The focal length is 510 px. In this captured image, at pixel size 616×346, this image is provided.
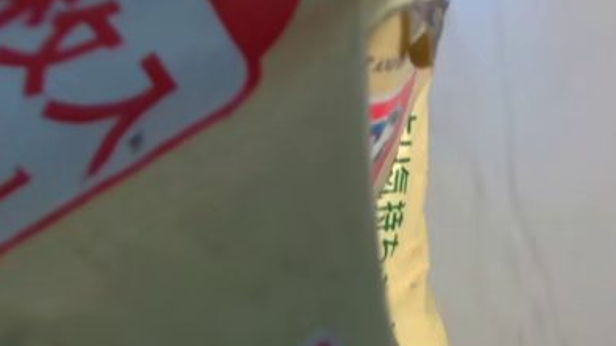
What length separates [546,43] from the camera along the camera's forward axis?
0.202 m

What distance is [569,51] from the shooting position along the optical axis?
20.5 centimetres

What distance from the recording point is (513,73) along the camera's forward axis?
0.688 feet

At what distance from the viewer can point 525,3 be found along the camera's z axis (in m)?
0.191
